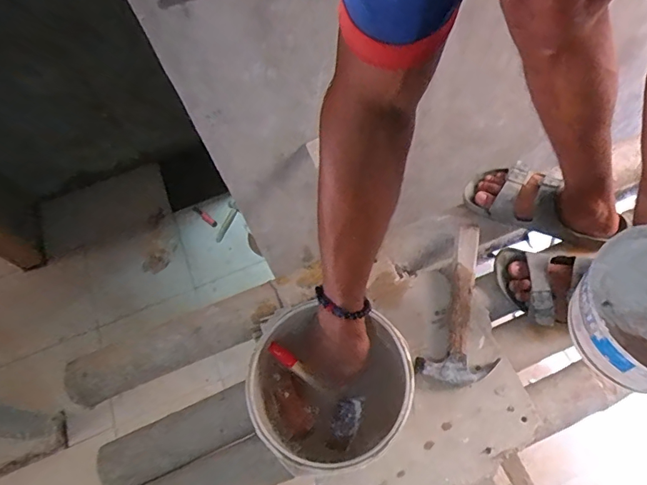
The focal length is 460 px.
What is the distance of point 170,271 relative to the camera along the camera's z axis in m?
2.732

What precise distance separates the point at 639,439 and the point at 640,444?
0.059 feet

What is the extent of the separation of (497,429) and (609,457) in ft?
5.590

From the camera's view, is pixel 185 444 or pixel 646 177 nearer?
pixel 646 177

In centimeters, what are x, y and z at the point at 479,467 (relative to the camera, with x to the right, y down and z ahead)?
(21.5, 30.9, 62.2)

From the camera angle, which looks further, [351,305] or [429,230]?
[429,230]

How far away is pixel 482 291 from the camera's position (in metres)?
0.730

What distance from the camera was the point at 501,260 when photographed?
2.411 ft

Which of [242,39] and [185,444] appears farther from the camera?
[242,39]

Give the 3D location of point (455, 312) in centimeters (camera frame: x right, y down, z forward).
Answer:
(20.1, 10.7, 69.1)

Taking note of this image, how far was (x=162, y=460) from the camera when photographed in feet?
2.350

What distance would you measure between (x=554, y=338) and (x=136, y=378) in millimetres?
656

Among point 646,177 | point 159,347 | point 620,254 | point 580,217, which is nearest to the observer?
point 620,254

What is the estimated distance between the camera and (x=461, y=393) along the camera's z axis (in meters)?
0.663

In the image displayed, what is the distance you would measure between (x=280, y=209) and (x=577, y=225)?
79.2cm

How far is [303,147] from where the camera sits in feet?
3.529

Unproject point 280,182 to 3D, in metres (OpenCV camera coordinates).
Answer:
(-0.101, -0.146, 1.137)

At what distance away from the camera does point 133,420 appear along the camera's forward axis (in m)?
2.548

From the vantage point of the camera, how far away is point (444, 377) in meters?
0.650

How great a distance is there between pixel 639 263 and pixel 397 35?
0.833ft

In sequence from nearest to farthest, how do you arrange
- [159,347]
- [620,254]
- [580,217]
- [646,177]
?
[620,254] → [646,177] → [580,217] → [159,347]

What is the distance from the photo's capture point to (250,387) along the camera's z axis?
517 mm

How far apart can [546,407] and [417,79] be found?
546 mm
